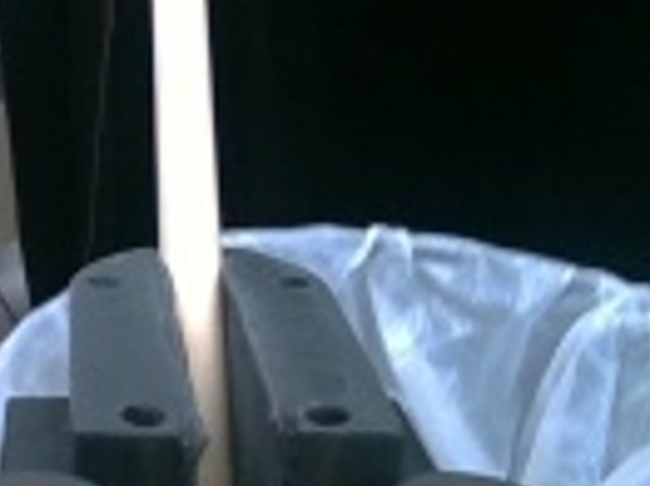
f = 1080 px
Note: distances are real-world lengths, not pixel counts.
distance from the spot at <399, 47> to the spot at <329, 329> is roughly 4 ft
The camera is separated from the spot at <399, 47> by 4 ft.
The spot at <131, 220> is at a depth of 5 ft.
